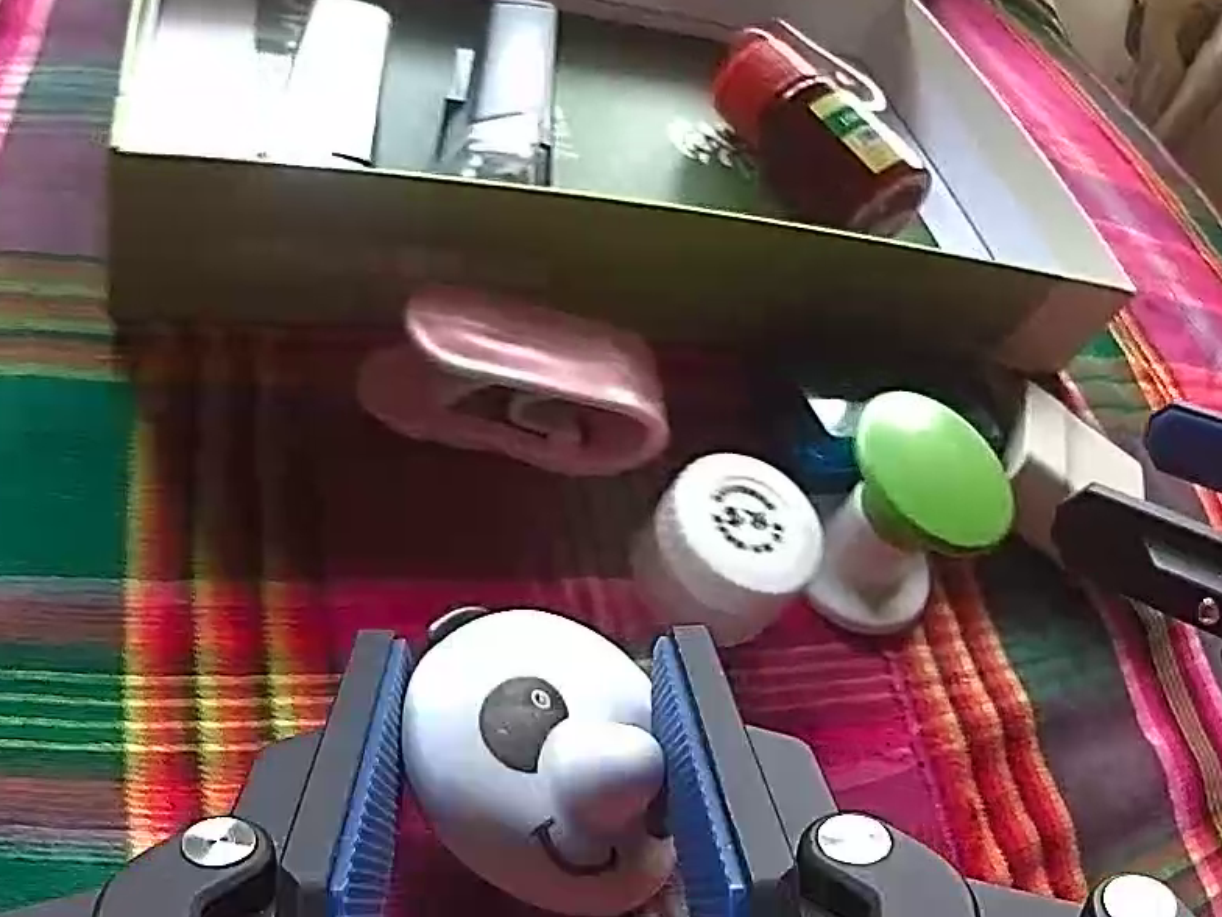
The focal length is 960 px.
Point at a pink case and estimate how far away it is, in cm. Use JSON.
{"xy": [527, 379], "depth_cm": 14.5}
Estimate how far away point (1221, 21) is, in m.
0.49
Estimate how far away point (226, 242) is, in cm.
14.6
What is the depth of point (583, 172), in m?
0.22
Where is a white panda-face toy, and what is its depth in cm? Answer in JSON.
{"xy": [535, 761], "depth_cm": 10.4}
